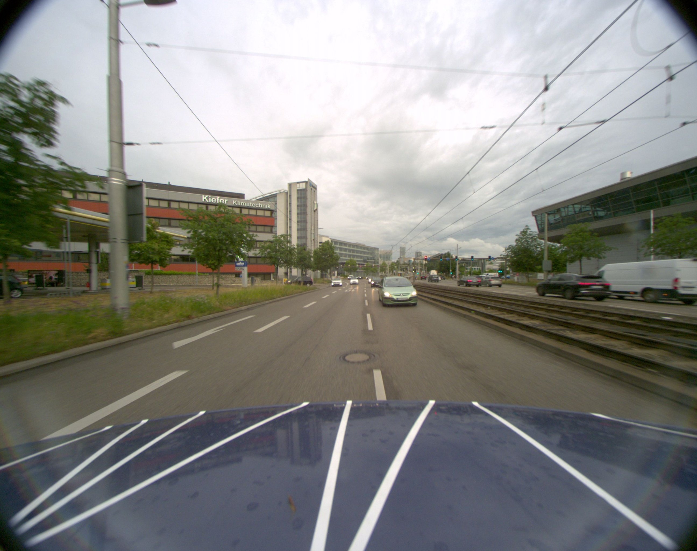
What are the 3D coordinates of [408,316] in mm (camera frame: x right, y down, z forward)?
(2390, 1555, 10036)

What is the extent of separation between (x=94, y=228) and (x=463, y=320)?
26.5 meters

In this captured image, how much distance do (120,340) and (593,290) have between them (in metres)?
20.9

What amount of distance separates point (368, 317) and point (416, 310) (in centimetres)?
279

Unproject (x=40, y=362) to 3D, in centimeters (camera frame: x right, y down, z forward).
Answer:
(-630, 172, 499)

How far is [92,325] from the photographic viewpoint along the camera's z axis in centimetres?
725

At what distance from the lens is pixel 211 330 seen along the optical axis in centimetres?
844

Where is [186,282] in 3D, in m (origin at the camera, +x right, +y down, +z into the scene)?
(-25.22, 0.67, 37.80)

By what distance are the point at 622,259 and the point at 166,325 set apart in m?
63.6

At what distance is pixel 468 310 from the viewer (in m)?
12.3

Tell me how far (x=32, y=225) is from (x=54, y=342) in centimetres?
302

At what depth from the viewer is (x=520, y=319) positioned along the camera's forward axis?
9138mm

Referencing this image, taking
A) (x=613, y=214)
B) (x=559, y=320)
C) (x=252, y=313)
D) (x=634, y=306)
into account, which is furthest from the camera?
(x=613, y=214)

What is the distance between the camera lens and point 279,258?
71.3 ft

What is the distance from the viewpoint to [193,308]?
411 inches

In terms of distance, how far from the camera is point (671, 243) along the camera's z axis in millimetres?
21737

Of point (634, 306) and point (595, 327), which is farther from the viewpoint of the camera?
point (634, 306)

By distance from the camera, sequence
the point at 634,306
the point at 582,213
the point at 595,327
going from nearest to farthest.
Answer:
1. the point at 595,327
2. the point at 634,306
3. the point at 582,213

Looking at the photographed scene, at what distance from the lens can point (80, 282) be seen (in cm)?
3273

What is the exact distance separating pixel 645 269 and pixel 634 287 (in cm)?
120

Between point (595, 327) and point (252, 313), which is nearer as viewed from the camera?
point (595, 327)

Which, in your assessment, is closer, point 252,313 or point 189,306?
point 189,306

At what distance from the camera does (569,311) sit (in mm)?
10807
